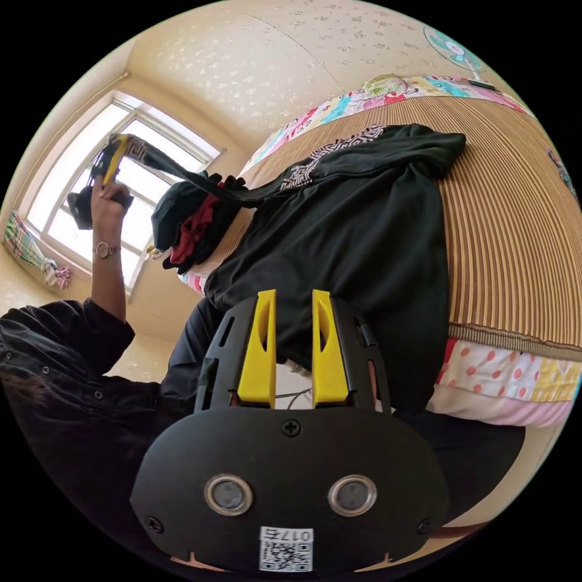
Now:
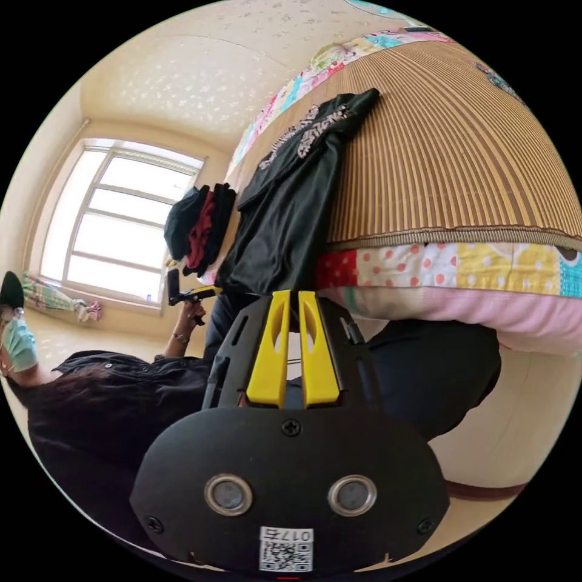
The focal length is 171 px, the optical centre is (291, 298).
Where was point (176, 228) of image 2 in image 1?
[170, 212]
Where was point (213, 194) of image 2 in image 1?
[223, 186]
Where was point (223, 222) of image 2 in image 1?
[227, 220]
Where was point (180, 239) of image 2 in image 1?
[171, 226]
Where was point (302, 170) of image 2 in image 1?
[382, 186]
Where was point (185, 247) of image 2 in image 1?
[173, 236]
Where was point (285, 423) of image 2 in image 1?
on the gripper
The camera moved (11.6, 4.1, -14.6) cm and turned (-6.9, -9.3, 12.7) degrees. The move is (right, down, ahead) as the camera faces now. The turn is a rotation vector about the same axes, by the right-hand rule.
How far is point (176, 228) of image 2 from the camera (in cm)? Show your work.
Match in image 1: (170, 212)
Lens distortion: too large to triangulate
Depth by eye ≈ 74.3 cm
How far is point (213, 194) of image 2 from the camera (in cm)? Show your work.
Match in image 1: (223, 186)
Lens distortion: too large to triangulate
Depth by eye ≈ 82.7 cm
